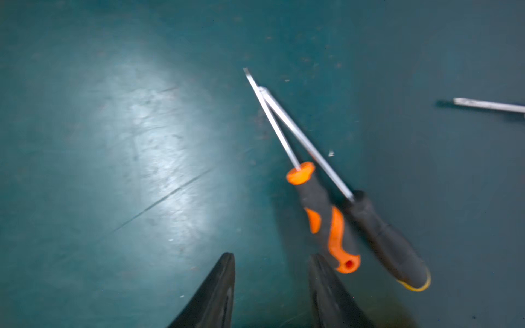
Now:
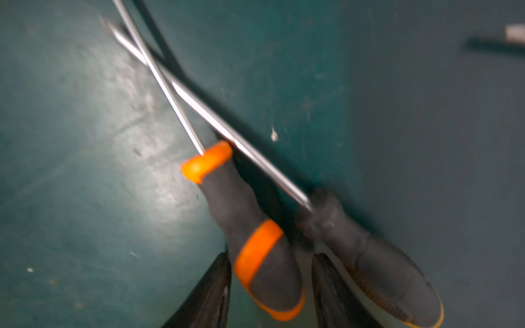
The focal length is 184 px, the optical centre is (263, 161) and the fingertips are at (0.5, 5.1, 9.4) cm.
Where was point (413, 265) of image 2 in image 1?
[409, 243]
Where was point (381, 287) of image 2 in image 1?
[390, 254]
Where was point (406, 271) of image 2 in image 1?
[406, 246]
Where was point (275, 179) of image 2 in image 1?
[335, 182]
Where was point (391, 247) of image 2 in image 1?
[397, 231]
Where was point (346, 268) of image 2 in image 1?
[369, 241]
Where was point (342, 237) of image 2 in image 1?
[369, 221]
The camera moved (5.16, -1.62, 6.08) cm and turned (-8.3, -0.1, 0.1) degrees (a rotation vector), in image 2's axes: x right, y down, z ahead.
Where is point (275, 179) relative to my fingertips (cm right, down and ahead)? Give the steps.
Match in image 1: (335, 182)
Lens distortion: small
Corrected for the turn = (335, 182) rotated by (8.3, 0.1, -0.1) degrees = (335, 155)
Shift in x = 335 - 275 = 60 px
Pixels from centre = 335 - 263 = 72 px
Depth = (focal length * move right - pixels from centre * move ahead) / shift = (184 * 5.16 - 72 * 6.08) / 60 = (949.44 - 437.76) / 60 = 511.68 / 60 = 8.5 cm
Right of the camera = (x - centre x) * depth / focal length = (275 - 263) * 8.5 / 184 = 0.6 cm
Down from the camera = (y - centre y) * depth / focal length = (179 - 161) * 8.5 / 184 = 0.8 cm
From the fingertips = (right, down, depth) - fingertips = (0.6, 0.8, 8.5) - (0.5, 5.1, 9.4) = (0.1, -4.3, -0.9) cm
If I closed now, would that point be between the fingertips? no
